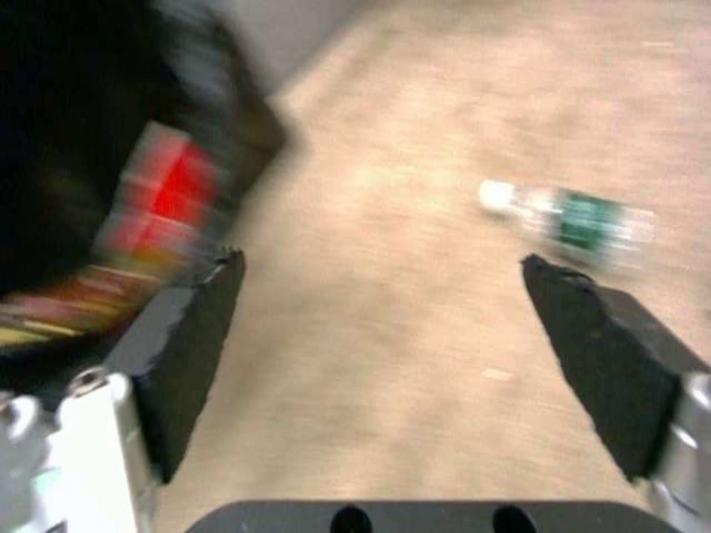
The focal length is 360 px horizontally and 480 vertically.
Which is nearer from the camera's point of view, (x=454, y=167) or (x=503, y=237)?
(x=503, y=237)

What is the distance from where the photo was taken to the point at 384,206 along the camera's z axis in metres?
0.575

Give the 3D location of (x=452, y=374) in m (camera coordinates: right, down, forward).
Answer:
(0.109, 0.091, 0.408)

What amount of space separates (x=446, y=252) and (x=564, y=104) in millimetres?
317

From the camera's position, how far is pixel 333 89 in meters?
0.810

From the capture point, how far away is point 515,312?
42.8cm

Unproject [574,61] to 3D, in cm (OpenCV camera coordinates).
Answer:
(40.7, -28.9, 66.6)

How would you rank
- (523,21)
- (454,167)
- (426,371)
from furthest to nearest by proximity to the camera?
(523,21) > (454,167) > (426,371)

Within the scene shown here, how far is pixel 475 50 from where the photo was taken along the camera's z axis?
76.6 centimetres

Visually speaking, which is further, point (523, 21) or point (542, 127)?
point (523, 21)

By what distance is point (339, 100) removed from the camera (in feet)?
2.560

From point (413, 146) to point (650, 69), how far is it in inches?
16.05

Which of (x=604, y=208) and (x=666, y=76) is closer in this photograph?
(x=604, y=208)

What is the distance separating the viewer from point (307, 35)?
2.900 ft

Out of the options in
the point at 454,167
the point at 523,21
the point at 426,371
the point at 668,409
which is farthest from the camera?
the point at 523,21

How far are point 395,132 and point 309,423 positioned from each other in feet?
1.424

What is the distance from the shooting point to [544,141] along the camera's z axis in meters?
0.571

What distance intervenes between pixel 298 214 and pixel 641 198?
495 mm

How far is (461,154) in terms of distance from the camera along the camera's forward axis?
23.58 inches

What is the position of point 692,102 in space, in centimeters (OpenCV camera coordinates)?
(50.8, -18.9, 54.3)

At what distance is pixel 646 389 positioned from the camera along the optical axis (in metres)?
0.079

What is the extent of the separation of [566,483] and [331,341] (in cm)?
27.5

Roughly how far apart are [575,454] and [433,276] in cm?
21.7
